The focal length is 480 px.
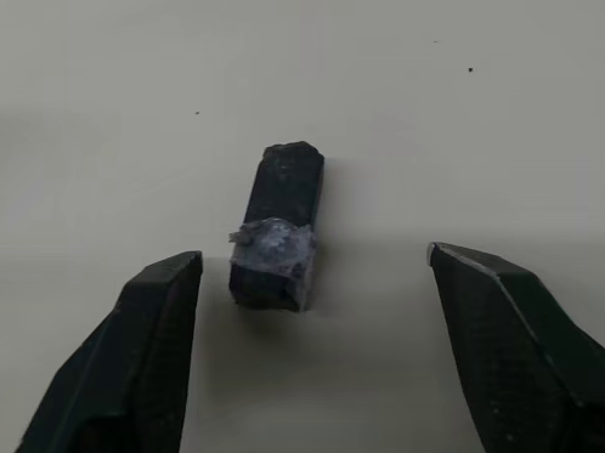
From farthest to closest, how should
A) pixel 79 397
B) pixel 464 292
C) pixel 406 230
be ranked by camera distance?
pixel 406 230 → pixel 464 292 → pixel 79 397

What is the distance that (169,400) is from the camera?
7.2 cm

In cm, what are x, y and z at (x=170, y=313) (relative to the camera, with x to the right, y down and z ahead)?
(-2.1, 1.4, 7.5)

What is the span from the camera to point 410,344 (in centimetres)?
10.1

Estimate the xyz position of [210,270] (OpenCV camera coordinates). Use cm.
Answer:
(-2.1, 1.0, 11.1)

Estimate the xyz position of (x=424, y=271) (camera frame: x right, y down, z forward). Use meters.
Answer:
(0.027, 0.010, 0.109)

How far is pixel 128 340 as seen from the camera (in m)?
0.065

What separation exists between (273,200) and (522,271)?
50mm

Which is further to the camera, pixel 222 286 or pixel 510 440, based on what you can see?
pixel 222 286

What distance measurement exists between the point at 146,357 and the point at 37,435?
0.051ft

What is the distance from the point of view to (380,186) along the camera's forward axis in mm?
120

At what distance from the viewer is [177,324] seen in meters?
0.079

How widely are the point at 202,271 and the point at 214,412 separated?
0.096 feet

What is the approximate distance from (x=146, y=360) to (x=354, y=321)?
52 mm

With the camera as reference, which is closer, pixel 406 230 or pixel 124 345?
pixel 124 345

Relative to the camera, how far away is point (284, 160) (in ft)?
0.363

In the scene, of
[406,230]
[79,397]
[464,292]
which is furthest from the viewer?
[406,230]

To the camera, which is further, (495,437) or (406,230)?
(406,230)

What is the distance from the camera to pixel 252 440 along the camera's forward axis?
0.091 metres

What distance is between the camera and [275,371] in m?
0.100

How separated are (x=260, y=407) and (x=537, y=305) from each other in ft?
0.178

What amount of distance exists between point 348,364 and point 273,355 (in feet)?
0.051

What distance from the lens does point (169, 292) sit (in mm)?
75
